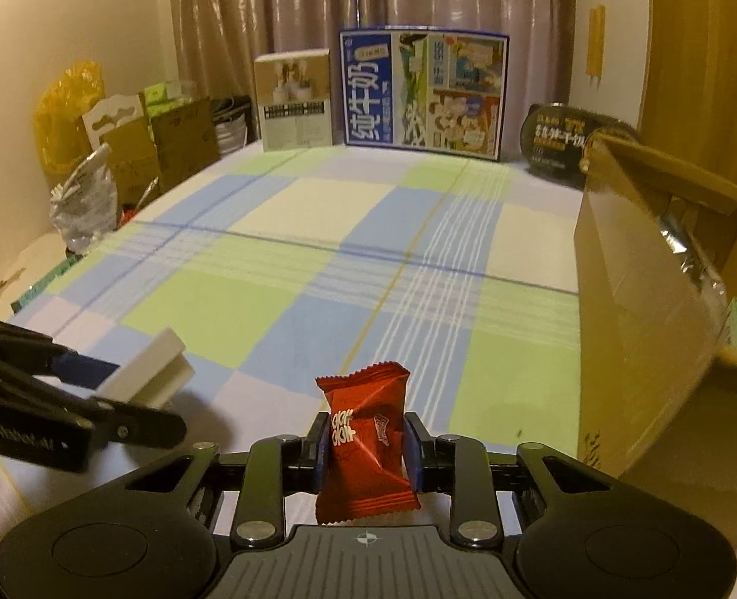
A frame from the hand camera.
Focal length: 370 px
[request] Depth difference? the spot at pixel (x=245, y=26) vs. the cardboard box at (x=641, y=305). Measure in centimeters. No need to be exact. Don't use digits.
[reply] one hundred seventeen centimetres
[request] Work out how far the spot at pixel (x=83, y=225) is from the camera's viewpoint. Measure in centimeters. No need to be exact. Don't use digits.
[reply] ninety-three centimetres
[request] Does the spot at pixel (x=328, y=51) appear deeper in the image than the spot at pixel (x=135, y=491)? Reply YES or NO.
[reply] YES
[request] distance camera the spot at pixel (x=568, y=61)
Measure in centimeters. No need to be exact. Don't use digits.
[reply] one hundred seven centimetres
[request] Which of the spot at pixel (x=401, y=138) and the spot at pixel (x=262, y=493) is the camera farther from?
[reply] the spot at pixel (x=401, y=138)
